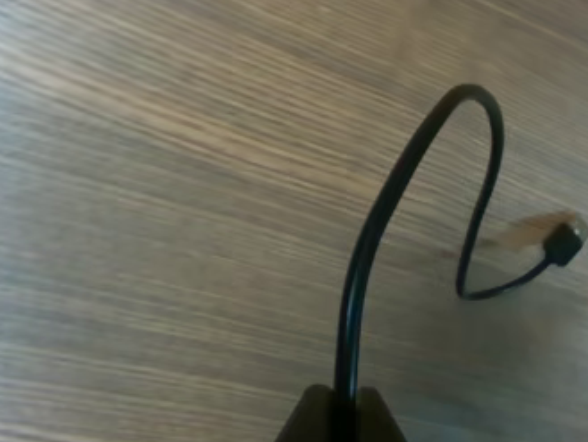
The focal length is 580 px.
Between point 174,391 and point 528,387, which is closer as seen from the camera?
point 174,391

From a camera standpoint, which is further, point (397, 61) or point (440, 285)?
point (440, 285)

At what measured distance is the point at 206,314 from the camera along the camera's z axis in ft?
0.779

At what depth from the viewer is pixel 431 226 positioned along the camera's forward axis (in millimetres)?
252

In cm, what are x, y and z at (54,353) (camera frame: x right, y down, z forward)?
(-8.9, 5.0, 22.8)

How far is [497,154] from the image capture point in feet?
0.830

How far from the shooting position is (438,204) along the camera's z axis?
0.251m

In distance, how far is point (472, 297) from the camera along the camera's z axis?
263mm

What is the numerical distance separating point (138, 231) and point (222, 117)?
0.054m

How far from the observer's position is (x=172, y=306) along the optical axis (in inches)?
9.22

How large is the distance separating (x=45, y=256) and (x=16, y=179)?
29 millimetres

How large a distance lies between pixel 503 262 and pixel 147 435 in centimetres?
17.1

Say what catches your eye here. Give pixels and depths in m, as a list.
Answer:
- plug (563, 244): 0.267 m

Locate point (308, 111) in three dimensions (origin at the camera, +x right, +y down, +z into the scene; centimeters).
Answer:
(0.6, -4.4, 23.2)

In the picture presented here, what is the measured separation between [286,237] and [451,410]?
118 millimetres

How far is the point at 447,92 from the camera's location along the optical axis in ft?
0.794

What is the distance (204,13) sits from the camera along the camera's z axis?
8.55 inches
